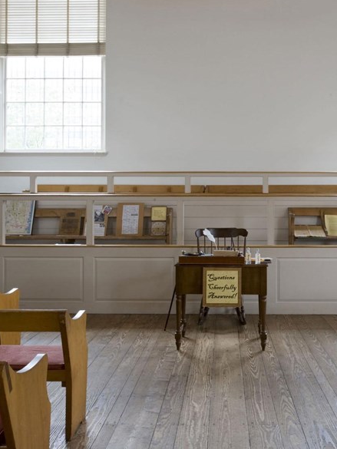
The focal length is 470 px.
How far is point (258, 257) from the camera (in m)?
3.939
